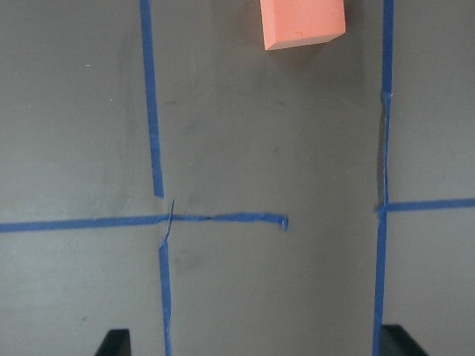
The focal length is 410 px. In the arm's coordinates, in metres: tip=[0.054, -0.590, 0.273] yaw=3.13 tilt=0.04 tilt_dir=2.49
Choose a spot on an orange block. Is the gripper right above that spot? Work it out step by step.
Orange block: at (302, 9)
Going straight down, the gripper lands at: (227, 211)
Offset right in the image: about 0.064 m
Offset up in the image: about 0.183 m
Image right, in the arm's axes = (cos(yaw), sin(yaw)) = (cos(3.13), sin(3.13)) = (-1.000, 0.012)
Image up, in the arm's axes = (-sin(yaw), cos(yaw)) = (-0.012, -1.000)
Move = offset right * image right + offset up * image up = 0.064 * (-1.000, 0.012) + 0.183 * (-0.012, -1.000) = (-0.066, -0.182) m
New position = tip + move = (0.054, -0.590) + (-0.066, -0.182) = (-0.012, -0.772) m
Distance to move = sqrt((-0.066)^2 + (-0.182)^2) = 0.194 m
Lined up (within 0.02 m)? 0.194 >= 0.02, so no
